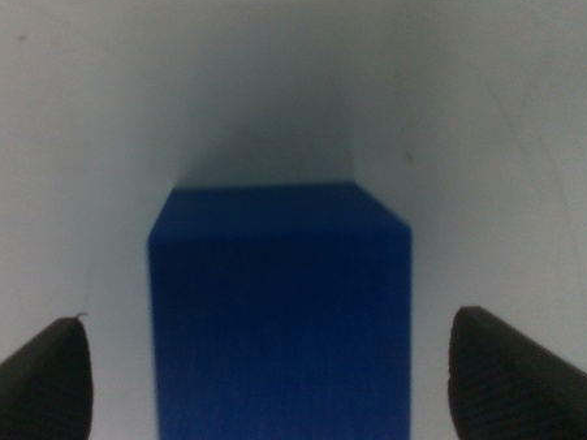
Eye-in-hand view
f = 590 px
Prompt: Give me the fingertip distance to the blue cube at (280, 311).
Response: 11 millimeters

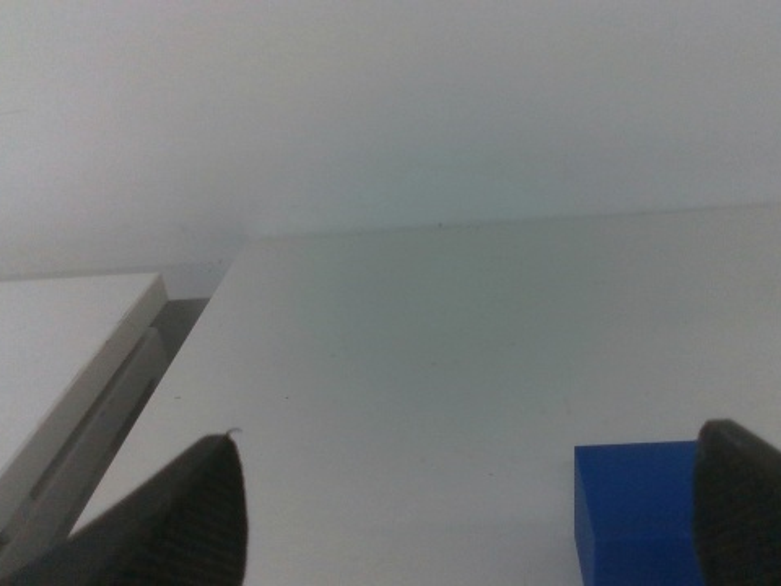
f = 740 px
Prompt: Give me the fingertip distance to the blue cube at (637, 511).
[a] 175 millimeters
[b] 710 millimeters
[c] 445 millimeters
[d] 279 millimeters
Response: a

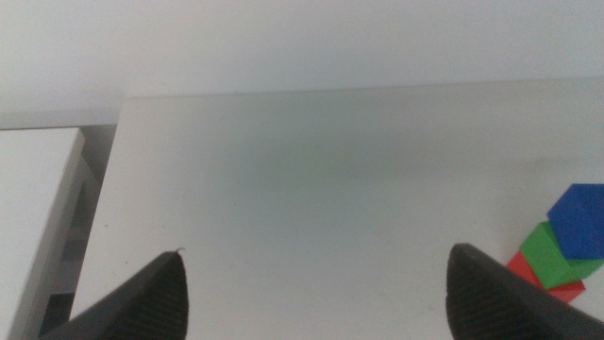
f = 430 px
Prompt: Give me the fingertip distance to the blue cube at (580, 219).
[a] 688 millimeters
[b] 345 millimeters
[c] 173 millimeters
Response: b

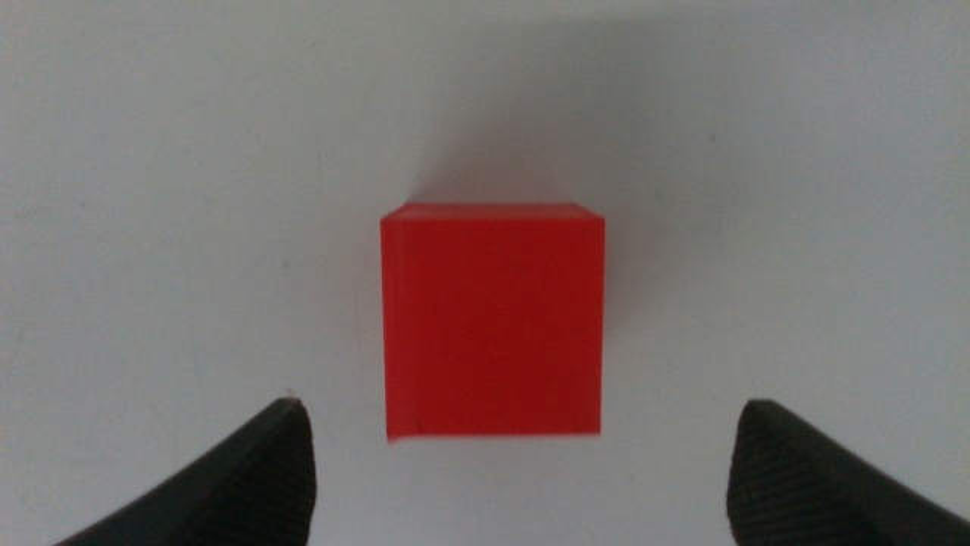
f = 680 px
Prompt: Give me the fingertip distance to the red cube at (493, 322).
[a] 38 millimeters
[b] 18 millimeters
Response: a

